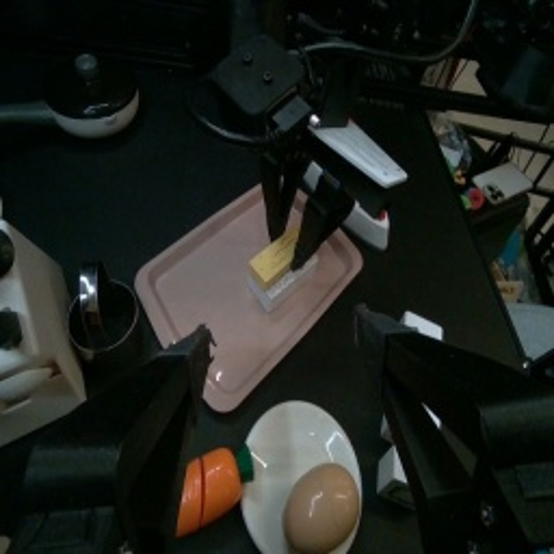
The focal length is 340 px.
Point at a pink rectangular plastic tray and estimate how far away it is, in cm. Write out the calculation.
Position in the image: (195, 284)
Edge pixels: (189, 231), (299, 341)
Size in pixels = √((299 - 189)² + (341 - 231)²) = 156 px
True size ≈ 17.5 cm
Distance from the camera = focal length · true size / size in pixels = 340 · 17.5 / 156 = 38.1 cm
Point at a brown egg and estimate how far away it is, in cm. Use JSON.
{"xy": [321, 505], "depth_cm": 24.4}
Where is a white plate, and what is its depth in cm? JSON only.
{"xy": [271, 466], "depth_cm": 30.2}
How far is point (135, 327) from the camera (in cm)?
32.3
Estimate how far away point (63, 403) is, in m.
0.29
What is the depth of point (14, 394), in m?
0.24
